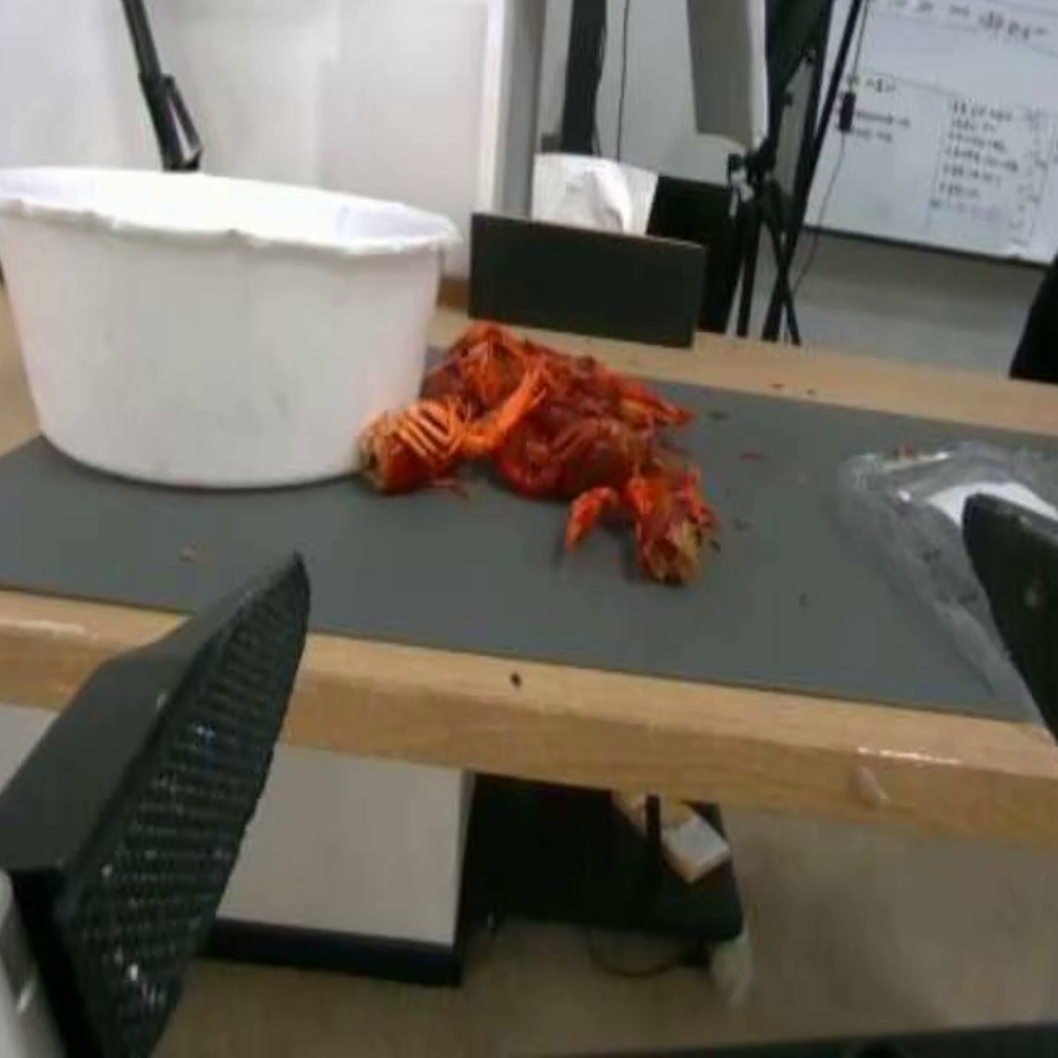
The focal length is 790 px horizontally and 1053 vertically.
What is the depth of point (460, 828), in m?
1.08
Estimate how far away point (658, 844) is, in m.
1.27
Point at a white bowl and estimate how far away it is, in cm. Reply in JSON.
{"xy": [217, 326], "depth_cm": 32.6}
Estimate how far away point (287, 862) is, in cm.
108.0
